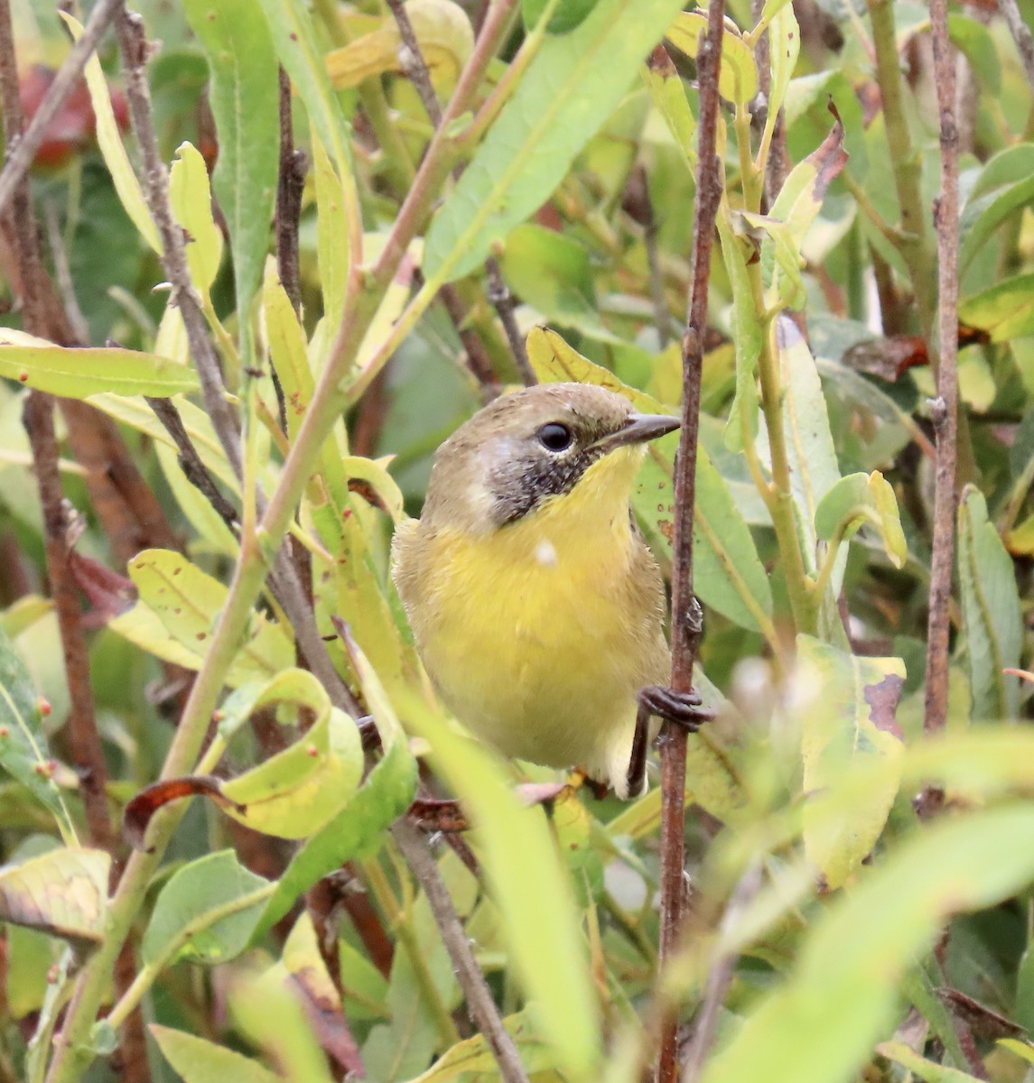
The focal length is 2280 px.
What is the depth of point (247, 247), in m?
0.338
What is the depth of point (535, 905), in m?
0.243
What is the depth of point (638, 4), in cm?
30.4
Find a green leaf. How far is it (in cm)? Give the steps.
Pixel: (517, 884)
Opposite edges: (361, 661), (599, 1063)
Size in the image = √((599 − 361)² + (1063 − 661)²) = 467 px
Actual size ≈ 5.0 cm
Depth = focal length × actual size ÷ size in the image = 2280 × 5.0 ÷ 467 = 24.4 cm
